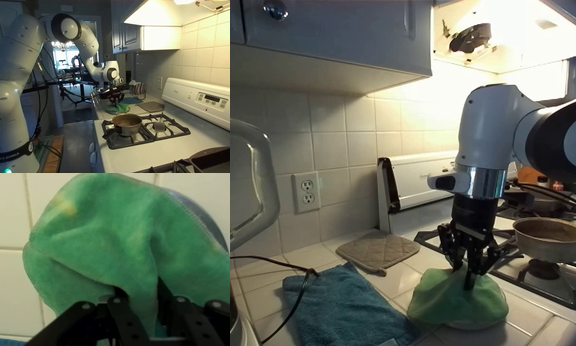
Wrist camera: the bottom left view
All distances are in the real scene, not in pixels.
(1) Give an estimate of the distance between the point at (226,177) and the point at (73,321).
Solution: 16.5cm.
(2) Check: the point at (91,311) nearer than 9cm to camera? Reply YES or NO.
Solution: NO.
(3) How far is the point at (196,242) from where the picture was taken?
Solution: 15.9cm.
(4) Compute the depth of the point at (210,277) in camera coordinates.
Solution: 16.6cm.
(5) Of the point at (82,197) and the point at (226,177), which has the smaller depth?
Solution: The point at (82,197).
(6) I need to know which of the point at (121,217) and the point at (73,321) is farther from the camera.
Solution: The point at (121,217).
(7) How far is the point at (121,217) located from the point at (82,197)?
Solution: 3.0cm.
(8) For the log: distance between the point at (210,277) and the point at (196,242)?
Solution: 2.9cm.
